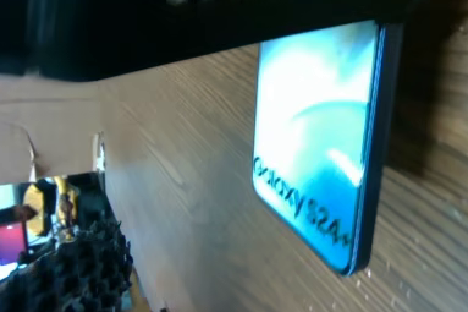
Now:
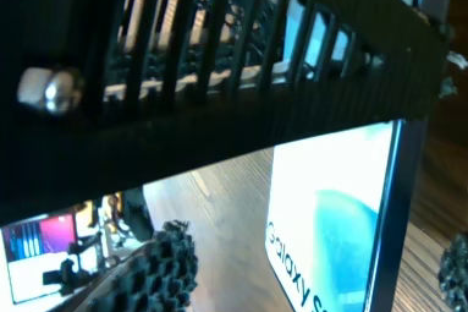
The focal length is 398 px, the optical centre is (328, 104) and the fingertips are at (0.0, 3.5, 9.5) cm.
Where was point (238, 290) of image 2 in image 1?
[215, 272]
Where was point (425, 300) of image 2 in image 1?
[403, 249]
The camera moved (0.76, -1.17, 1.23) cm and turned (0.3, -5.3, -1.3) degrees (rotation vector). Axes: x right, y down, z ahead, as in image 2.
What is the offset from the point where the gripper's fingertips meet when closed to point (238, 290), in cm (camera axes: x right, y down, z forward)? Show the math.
Same point in image 1: (215, 272)
Lens distortion: small
Corrected for the turn = (215, 272) rotated by (-0.3, 5.3, 1.3) degrees = (250, 269)
Parallax in y = 269 - 290 = -21 px
Pixels from centre = 269 - 104 = 165 px
Depth = (focal length × move down - pixels from centre × move ahead) / parallax = (398 × (-1.17) - 165 × 1.23) / (-21) = (-465.66 - 202.95) / (-21) = -668.61 / (-21) = 31.8 cm
Right of the camera = (x - centre x) × depth / focal length = (238 - 328) × 31.8 / 398 = -7.2 cm
Down from the camera = (y - centre y) × depth / focal length = (290 - 104) × 31.8 / 398 = 14.9 cm
Offset = (right, down, depth) - fingertips = (-7.2, 14.9, 31.8) - (0.0, 3.5, 9.5) = (-7.2, 11.4, 22.3) cm
Would closing now pinch that exact spot? no
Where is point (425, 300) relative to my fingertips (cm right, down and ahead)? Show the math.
Same point in image 1: (403, 249)
Lens distortion: small
Corrected for the turn = (403, 249) rotated by (-0.3, 5.3, 1.3) degrees = (439, 257)
Parallax in y = 257 - 300 = -43 px
Pixels from centre = 257 - 104 = 153 px
Depth = (focal length × move down - pixels from centre × move ahead) / parallax = (398 × (-1.17) - 153 × 1.23) / (-43) = (-465.66 - 188.19) / (-43) = -653.85 / (-43) = 15.2 cm
Right of the camera = (x - centre x) × depth / focal length = (425 - 328) × 15.2 / 398 = 3.7 cm
Down from the camera = (y - centre y) × depth / focal length = (300 - 104) × 15.2 / 398 = 7.5 cm
Offset = (right, down, depth) - fingertips = (3.7, 7.5, 15.2) - (0.0, 3.5, 9.5) = (3.7, 4.0, 5.7) cm
Would closing now pinch that exact spot? no
